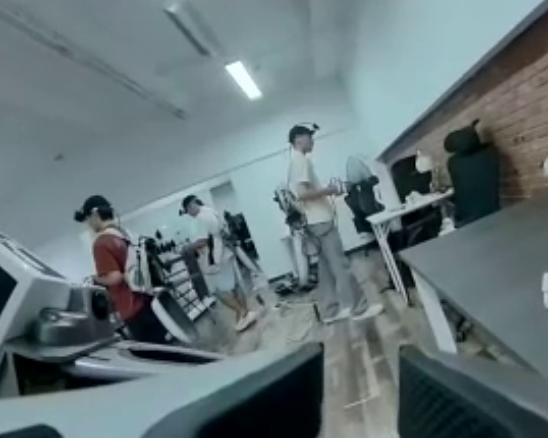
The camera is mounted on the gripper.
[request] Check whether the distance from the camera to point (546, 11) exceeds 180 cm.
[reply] no
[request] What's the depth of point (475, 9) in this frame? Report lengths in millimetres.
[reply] 1033 mm, roughly.
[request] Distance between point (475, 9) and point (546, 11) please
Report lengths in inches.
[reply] Close to 14.2 in.
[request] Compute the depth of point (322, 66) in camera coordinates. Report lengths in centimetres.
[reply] It's about 446.3 cm away.
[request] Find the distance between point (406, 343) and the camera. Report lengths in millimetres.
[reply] Depth: 1715 mm.
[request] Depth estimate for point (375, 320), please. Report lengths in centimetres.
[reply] Maybe 222.8 cm.
